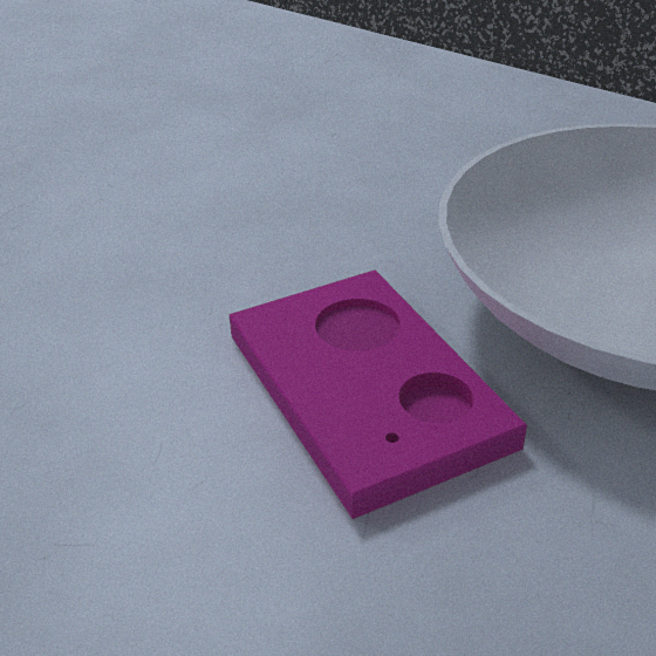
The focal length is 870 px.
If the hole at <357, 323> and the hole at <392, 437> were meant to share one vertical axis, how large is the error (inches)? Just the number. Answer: 2.4
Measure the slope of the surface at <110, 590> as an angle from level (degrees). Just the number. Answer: 0
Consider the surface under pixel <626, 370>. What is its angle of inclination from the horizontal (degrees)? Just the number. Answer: 60
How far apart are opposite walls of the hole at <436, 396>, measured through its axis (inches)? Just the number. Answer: 1.0
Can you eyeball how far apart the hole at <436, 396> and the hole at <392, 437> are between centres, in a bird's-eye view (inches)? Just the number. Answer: 1.0
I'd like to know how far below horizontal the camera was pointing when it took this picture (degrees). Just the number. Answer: 38
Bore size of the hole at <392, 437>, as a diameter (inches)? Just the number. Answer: 0.2
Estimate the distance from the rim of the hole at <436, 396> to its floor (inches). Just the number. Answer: 0.3
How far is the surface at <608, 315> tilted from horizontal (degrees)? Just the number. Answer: 0
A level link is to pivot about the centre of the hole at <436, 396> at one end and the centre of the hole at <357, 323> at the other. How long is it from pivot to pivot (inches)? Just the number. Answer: 1.9
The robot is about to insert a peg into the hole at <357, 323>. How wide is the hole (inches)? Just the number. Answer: 1.3
